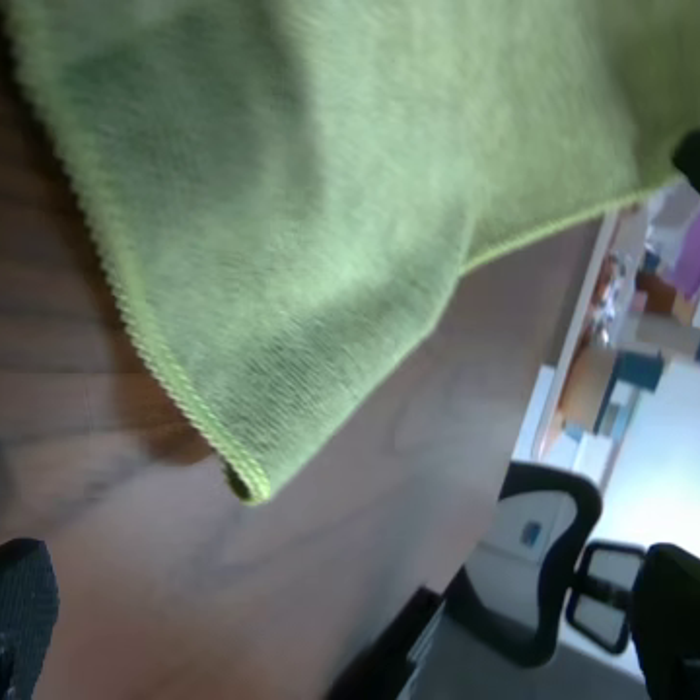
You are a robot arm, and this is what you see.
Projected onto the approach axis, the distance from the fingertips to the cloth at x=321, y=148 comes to 9.6 centimetres.
